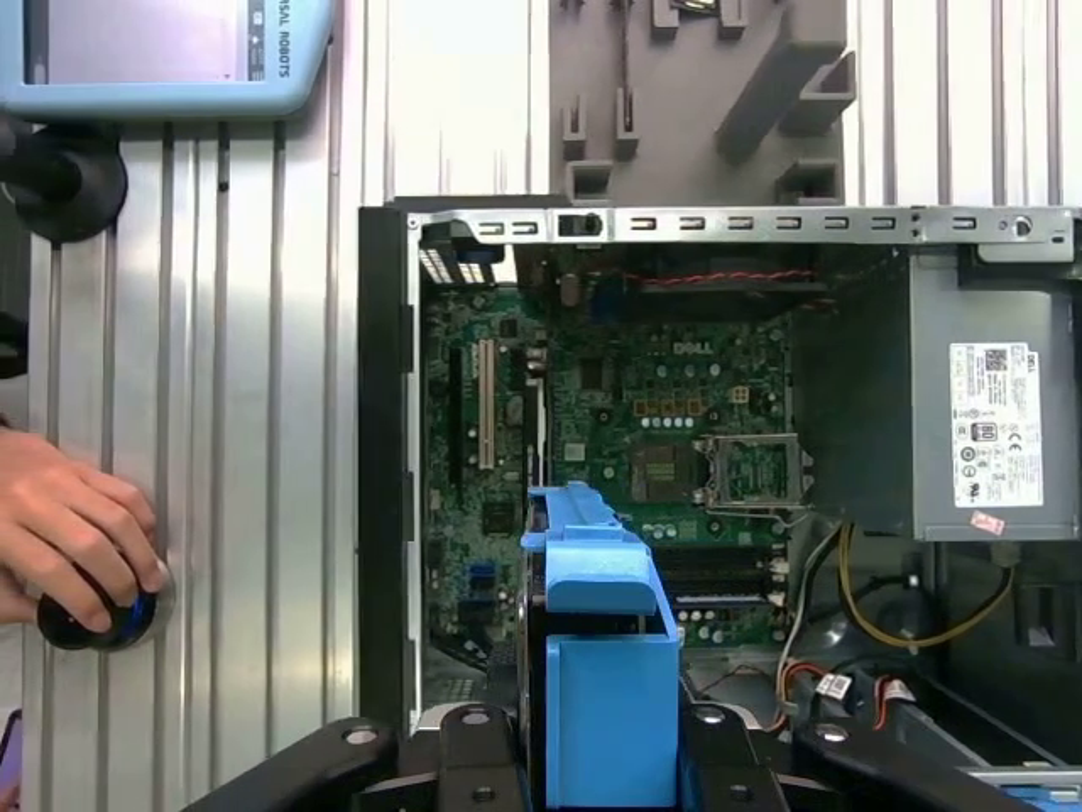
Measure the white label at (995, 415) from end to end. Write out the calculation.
Actual size ≈ 7.7 cm
Edges: (994, 344), (998, 507)
Size in the image = √((998 − 994)² + (507 − 344)²) = 163 px
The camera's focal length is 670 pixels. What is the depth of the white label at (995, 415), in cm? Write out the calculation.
Depth = focal length × actual size ÷ size in the image = 670 × 7.7 ÷ 163 = 31.7 cm
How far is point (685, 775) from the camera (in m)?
0.102
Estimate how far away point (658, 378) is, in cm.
45.6
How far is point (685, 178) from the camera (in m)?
0.471
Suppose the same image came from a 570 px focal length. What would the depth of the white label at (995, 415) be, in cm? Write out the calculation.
Depth = focal length × actual size ÷ size in the image = 570 × 7.7 ÷ 163 = 26.9 cm
